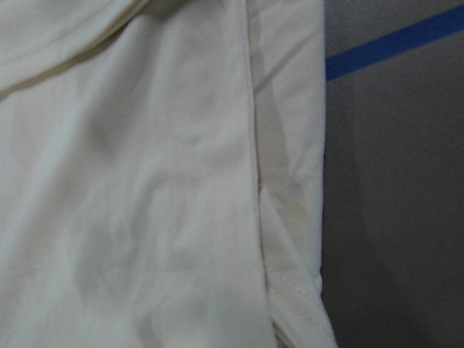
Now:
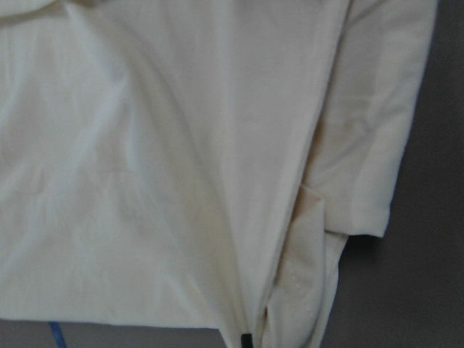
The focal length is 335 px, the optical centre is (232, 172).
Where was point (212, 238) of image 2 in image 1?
out of view
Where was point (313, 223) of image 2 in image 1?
out of view
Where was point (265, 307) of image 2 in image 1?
out of view
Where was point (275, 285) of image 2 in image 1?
out of view
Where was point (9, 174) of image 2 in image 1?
out of view
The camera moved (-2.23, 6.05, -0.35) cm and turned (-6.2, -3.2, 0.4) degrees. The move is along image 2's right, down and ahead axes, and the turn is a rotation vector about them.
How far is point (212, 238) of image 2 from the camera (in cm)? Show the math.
In image 1: out of view, so can't triangulate
Depth by eye ~ 19.1 cm
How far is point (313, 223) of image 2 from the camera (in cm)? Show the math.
In image 1: out of view, so can't triangulate
Depth by eye ~ 17.4 cm
